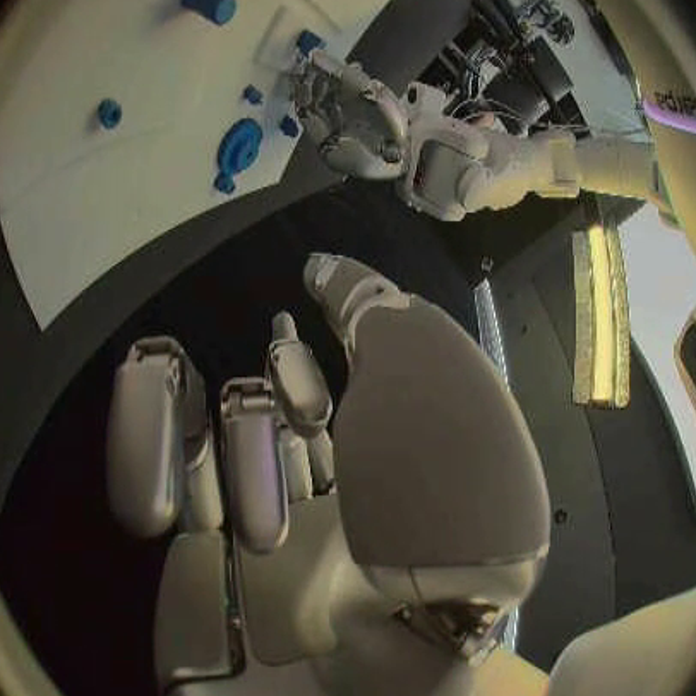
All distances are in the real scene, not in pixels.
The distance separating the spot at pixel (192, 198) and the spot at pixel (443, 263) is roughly 93 in.
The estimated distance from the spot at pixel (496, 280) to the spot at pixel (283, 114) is 109 in.
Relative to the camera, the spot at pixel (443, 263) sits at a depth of 86 in.
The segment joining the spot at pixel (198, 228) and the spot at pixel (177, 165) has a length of 5 in.
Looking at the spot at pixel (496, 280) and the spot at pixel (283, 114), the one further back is the spot at pixel (496, 280).
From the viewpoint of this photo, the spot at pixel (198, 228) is 11 in away.
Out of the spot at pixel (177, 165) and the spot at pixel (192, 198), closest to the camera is the spot at pixel (177, 165).
